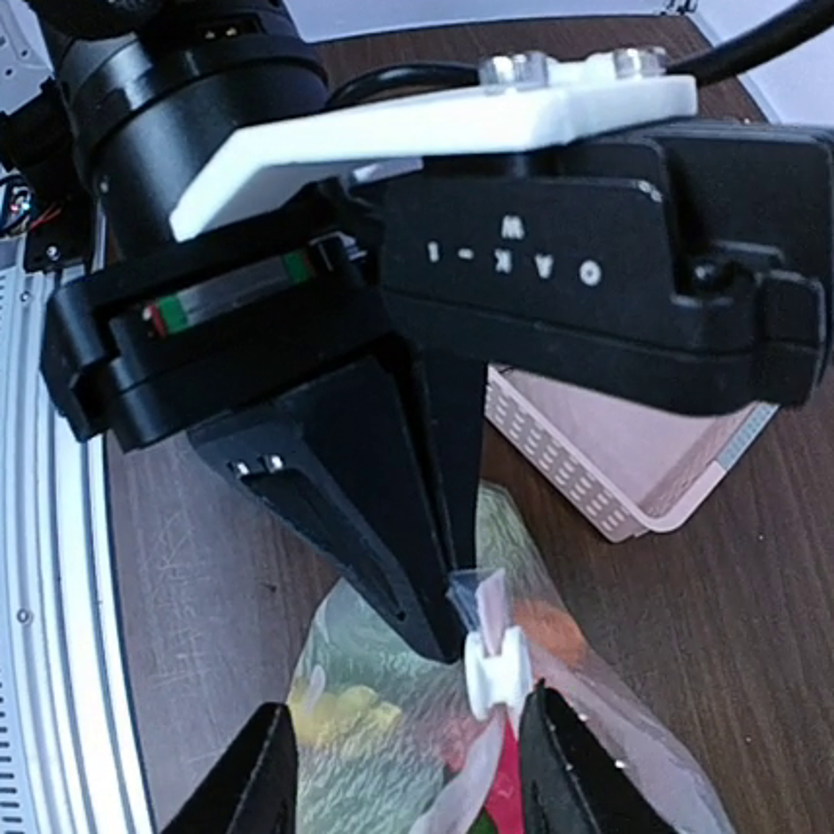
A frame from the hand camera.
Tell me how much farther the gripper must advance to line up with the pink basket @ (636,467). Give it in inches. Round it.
Around 13 in forward.
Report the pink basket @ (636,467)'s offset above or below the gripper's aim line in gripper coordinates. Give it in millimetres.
It's 157 mm down in the gripper's frame.
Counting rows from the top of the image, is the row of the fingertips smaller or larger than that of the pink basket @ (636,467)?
The row number is larger for the fingertips.
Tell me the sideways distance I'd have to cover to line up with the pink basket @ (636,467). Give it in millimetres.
Just about 169 mm to the right.
